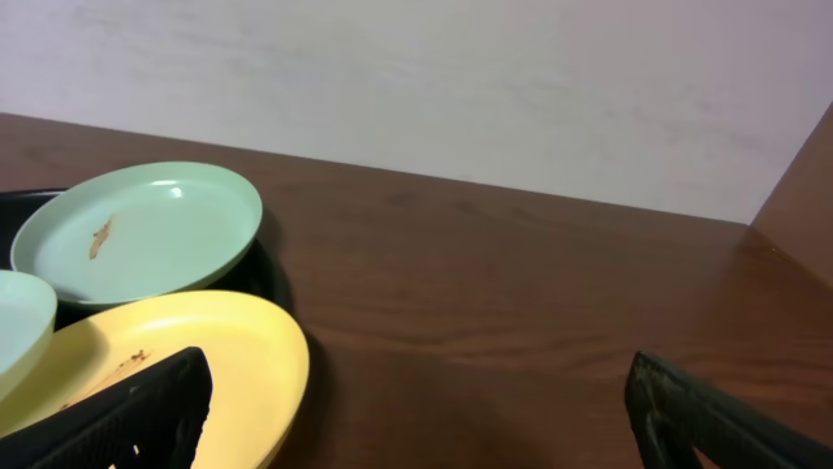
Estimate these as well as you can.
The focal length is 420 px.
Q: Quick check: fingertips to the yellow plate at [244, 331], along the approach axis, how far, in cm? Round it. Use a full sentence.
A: In the pointing direction, the distance still to close between the jaws and the yellow plate at [244, 331] is 14 cm.
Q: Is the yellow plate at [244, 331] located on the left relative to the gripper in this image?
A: Yes.
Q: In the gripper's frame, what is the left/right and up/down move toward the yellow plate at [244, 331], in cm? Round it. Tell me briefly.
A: Move the gripper 10 cm left and 9 cm down.
